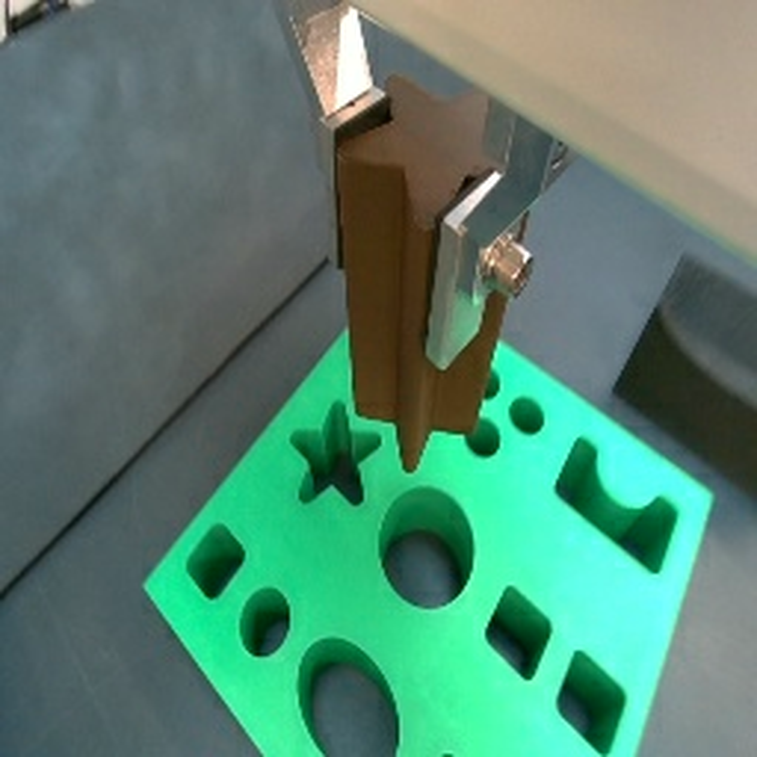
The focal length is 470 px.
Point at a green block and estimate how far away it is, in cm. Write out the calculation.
Pixel: (575, 545)
Edge pixels: (175, 547), (696, 547)
Size in pixels = 696 - 175 = 521 px
True size ~ 28.8 cm
Distance = focal length * true size / size in pixels = 470 * 28.8 / 521 = 26.0 cm
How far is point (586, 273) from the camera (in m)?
0.411
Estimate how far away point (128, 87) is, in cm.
32.7
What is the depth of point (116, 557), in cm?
31.0
